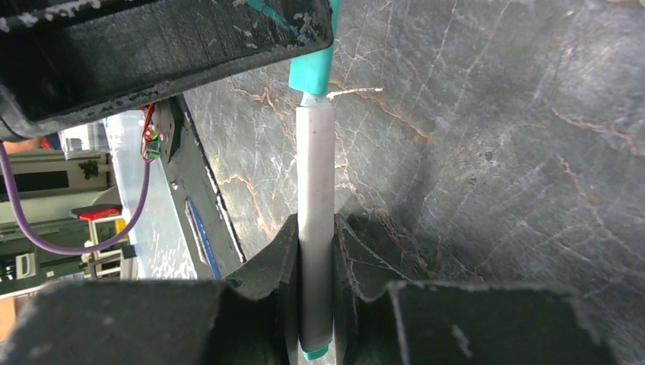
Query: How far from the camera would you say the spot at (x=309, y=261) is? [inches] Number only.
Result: 4.3
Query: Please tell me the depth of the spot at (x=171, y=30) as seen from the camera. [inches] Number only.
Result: 3.3
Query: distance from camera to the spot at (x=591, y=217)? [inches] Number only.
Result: 3.1
